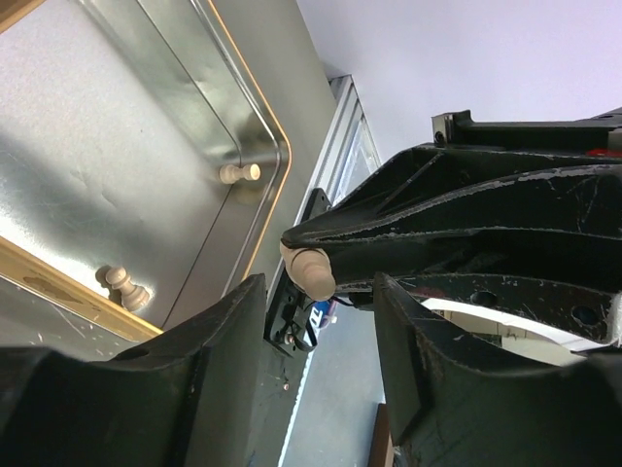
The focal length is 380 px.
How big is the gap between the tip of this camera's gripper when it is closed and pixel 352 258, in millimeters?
21

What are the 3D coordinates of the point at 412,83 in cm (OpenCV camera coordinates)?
(14.5, -22.7, 56.9)

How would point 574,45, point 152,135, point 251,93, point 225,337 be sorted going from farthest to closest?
point 574,45 → point 251,93 → point 152,135 → point 225,337

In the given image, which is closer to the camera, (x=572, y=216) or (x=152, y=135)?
(x=572, y=216)

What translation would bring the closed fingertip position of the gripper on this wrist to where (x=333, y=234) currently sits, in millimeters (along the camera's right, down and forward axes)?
(6, -19, 8)

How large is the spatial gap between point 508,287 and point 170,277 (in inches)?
8.70

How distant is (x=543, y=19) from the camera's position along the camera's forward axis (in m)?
0.445

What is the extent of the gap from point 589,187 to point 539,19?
17.68 inches

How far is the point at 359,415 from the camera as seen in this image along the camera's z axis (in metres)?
0.619

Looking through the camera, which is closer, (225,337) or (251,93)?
(225,337)

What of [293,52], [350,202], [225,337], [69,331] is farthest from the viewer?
[293,52]

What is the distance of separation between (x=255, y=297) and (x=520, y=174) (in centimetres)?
9.8

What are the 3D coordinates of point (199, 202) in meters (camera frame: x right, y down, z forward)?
(-0.091, -0.025, 0.298)

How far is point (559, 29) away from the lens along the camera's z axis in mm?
449

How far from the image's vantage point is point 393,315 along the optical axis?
0.103 metres

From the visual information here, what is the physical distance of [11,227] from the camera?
7.21 inches

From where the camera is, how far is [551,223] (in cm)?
12.5

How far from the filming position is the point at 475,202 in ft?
0.446

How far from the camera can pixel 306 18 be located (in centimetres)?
51.0

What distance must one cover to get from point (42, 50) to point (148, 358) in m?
0.206

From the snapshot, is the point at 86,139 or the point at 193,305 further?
the point at 193,305

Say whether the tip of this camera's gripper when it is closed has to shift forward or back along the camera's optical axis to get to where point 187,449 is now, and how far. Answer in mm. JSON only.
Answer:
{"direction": "back", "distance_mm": 80}

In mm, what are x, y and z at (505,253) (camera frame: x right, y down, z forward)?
(76, 8, 150)

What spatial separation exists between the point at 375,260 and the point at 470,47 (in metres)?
0.462

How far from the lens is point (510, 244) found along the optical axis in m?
0.151

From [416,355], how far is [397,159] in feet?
0.409

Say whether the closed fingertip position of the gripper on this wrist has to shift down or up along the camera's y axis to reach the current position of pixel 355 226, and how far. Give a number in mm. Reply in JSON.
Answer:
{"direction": "up", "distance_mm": 22}
